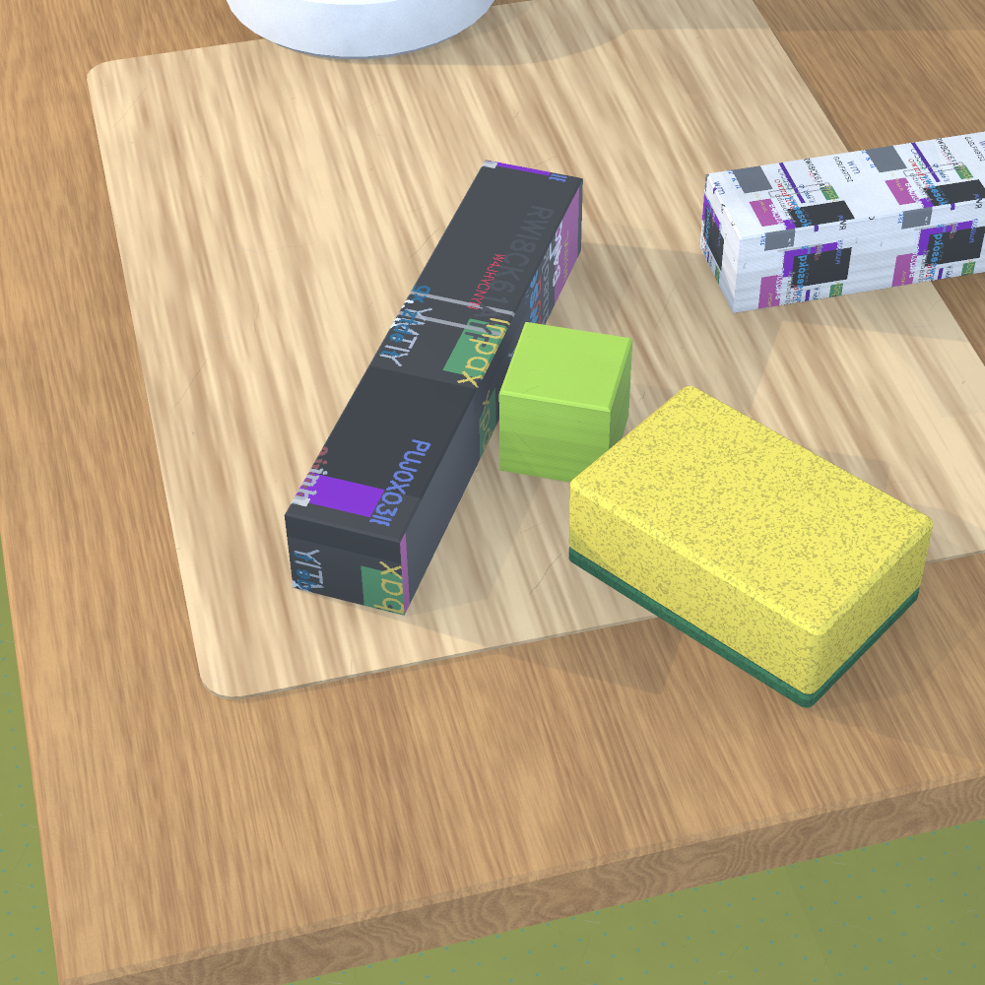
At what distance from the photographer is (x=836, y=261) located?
783 mm

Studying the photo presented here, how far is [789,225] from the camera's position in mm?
769

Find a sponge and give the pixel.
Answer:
(748, 543)

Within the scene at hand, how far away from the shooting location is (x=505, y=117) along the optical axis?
2.905ft

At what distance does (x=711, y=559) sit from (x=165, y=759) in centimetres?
18.6

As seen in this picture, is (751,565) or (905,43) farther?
(905,43)

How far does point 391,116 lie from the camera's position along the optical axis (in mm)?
887

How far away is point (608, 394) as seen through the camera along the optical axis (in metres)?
0.700

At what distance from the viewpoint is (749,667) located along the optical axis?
0.658 m

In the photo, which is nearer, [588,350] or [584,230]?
[588,350]

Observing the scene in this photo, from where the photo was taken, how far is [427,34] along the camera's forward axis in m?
0.916

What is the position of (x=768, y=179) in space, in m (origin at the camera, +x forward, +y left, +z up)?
(0.789, -0.108, 0.123)

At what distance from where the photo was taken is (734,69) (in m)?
0.910

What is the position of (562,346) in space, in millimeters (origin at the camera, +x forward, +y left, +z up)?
(718, -25, 52)

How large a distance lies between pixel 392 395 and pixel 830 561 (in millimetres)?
165

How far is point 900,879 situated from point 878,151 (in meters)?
0.760

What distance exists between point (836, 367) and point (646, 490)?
0.136m

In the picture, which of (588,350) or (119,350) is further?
(119,350)
